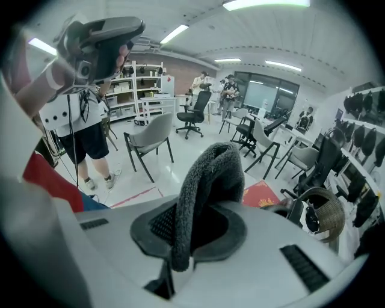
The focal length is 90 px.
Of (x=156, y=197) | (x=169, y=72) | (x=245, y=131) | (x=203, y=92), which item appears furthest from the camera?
(x=169, y=72)

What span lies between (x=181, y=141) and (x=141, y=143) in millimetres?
1191

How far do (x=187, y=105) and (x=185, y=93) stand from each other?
2.842 metres

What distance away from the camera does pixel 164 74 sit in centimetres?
289.0

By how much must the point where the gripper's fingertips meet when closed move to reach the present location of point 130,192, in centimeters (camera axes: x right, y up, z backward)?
(-72.4, -45.1, -80.2)

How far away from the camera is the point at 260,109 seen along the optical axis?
3.515 meters

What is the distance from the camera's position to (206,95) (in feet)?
5.776

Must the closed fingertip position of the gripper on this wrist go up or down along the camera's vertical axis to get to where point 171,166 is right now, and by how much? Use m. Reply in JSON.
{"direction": "down", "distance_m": 0.187}

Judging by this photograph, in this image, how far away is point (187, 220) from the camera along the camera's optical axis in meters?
0.067

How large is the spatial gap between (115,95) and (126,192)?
3411mm

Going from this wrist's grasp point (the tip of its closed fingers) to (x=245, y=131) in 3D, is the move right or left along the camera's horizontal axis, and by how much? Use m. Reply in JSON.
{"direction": "right", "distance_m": 1.008}

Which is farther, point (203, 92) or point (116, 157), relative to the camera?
point (203, 92)

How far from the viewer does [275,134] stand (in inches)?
59.98

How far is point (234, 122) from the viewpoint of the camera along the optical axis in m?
1.970

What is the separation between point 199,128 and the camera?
2433 mm

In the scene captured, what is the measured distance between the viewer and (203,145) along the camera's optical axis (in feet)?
6.048

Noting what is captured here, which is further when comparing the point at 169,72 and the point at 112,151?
the point at 169,72

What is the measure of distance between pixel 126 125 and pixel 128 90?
3.971 ft

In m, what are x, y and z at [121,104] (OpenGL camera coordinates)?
(-2.361, 1.536, -2.382)

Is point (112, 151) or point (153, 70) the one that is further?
point (153, 70)

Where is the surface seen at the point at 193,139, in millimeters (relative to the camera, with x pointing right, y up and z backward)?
(35, 248, -2025)

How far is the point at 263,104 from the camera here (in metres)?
3.404

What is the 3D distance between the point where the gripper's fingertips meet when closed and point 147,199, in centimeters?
104.5

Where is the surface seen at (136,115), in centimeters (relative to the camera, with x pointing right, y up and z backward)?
(-202.4, 129.2, -291.8)

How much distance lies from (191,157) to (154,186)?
2.431 ft

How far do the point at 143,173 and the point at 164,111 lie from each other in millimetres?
3111

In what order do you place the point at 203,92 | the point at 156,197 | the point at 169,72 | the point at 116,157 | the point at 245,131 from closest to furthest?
1. the point at 156,197
2. the point at 116,157
3. the point at 245,131
4. the point at 203,92
5. the point at 169,72
